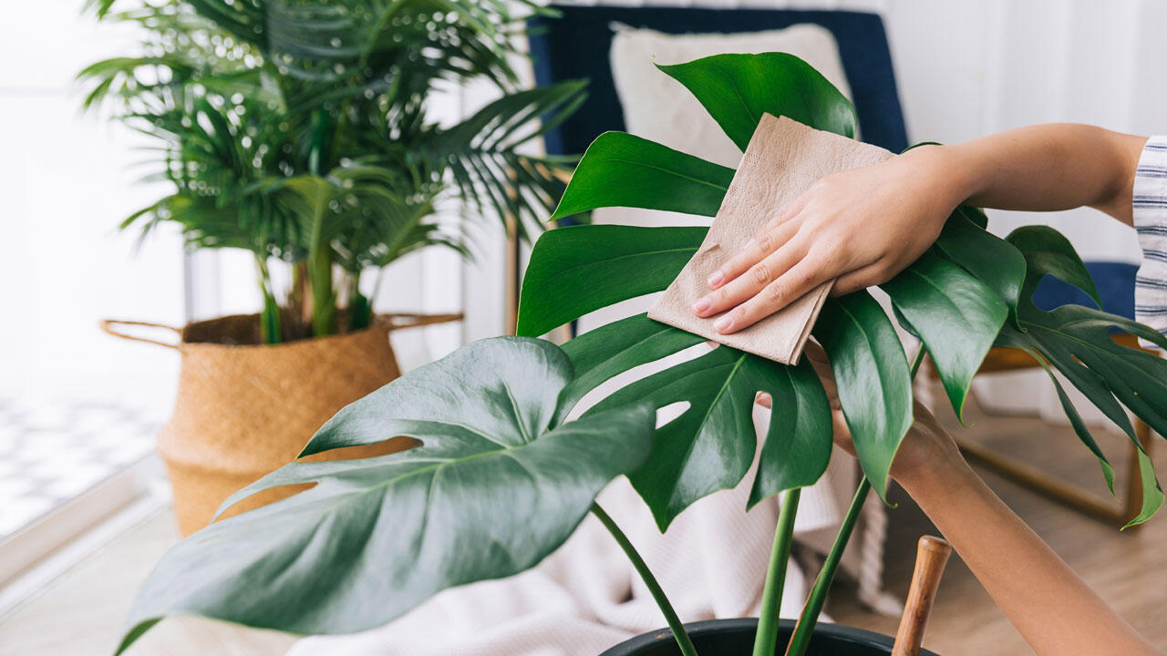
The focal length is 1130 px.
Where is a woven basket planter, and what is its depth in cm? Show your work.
Position in the image: (261, 405)
Endpoints: (159, 455), (459, 318)
Span in pixels = sqrt((459 - 159)**2 + (455 - 318)**2) = 330 px
True span ~ 46.7 cm
Distance = focal length * true span / span in pixels = 1130 * 46.7 / 330 = 159.9 cm
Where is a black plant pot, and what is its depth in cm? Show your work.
Position in the image: (745, 640)
Endpoints: (600, 655), (932, 652)
Span in pixels = sqrt((932 - 600)**2 + (655 - 652)**2) = 332 px
True span ~ 21.8 cm
Distance = focal length * true span / span in pixels = 1130 * 21.8 / 332 = 74.2 cm
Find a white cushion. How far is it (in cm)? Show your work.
Position in the image: (676, 103)
Endpoints: (620, 98), (837, 49)
Span in pixels = sqrt((837 - 620)**2 + (98 - 49)**2) = 222 px
True span ~ 39.6 cm
Distance = focal length * true span / span in pixels = 1130 * 39.6 / 222 = 201.6 cm
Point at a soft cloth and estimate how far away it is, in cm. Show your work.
Position in the image: (745, 215)
Endpoints: (717, 341), (808, 128)
Span in pixels = sqrt((808 - 717)**2 + (341 - 128)**2) = 232 px
True span ~ 14.9 cm
Distance = focal length * true span / span in pixels = 1130 * 14.9 / 232 = 72.6 cm
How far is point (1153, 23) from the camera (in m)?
2.536
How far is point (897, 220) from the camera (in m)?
0.655
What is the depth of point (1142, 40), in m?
2.553
